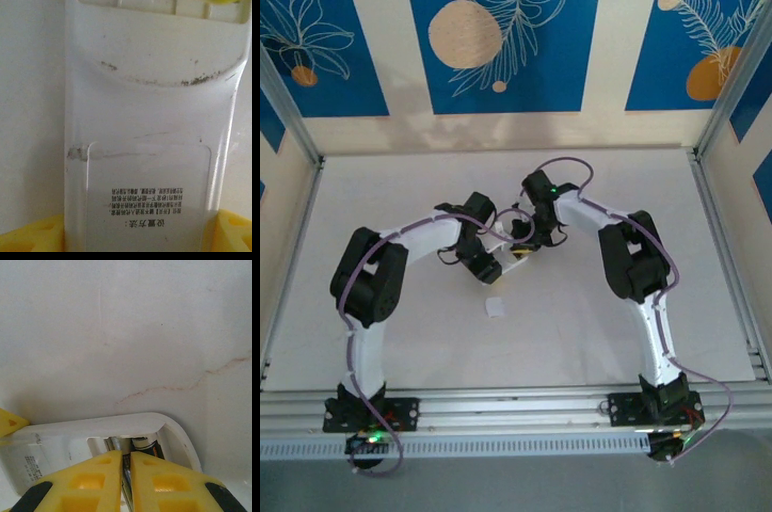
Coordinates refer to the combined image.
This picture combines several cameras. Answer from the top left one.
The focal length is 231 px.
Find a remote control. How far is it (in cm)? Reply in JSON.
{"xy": [153, 88], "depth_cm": 6.6}
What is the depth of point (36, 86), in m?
0.079
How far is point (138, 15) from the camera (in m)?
0.061
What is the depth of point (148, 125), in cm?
6.9
